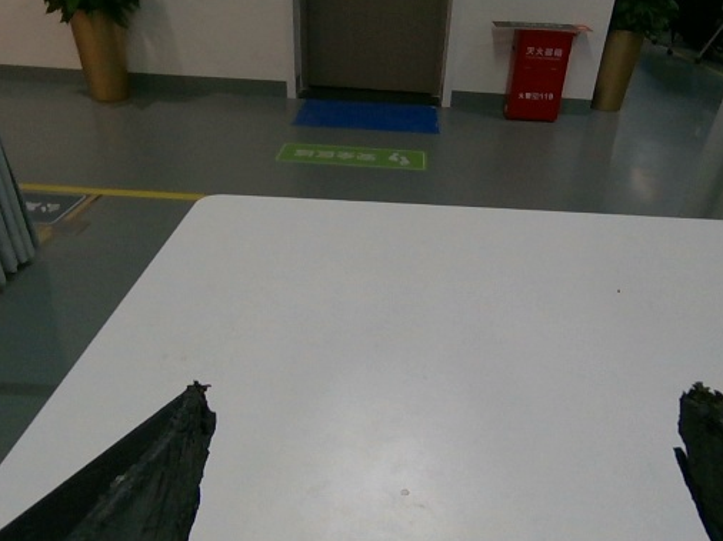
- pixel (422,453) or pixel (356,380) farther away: pixel (356,380)
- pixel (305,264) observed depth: 592 mm
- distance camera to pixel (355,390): 420 mm
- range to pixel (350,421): 388 mm
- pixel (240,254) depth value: 609 mm
